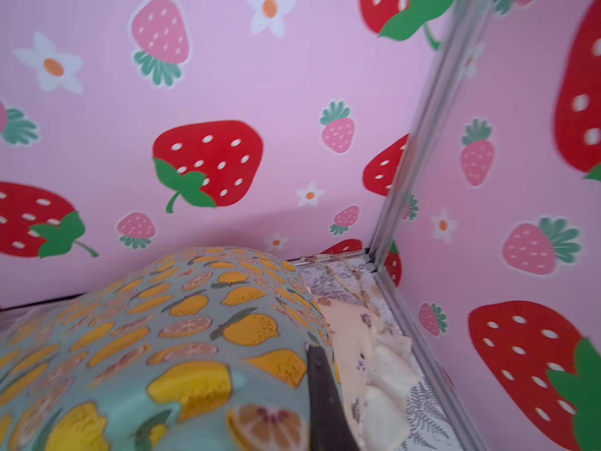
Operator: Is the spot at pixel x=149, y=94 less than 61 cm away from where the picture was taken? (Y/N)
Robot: Y
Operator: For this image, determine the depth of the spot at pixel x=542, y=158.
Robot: 33.3 cm
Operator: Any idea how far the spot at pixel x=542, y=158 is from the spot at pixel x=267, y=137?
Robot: 39.6 cm
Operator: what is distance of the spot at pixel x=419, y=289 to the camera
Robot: 58.6 cm
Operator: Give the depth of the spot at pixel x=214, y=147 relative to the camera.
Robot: 42.8 cm
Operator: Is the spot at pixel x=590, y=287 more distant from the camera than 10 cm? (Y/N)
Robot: Y
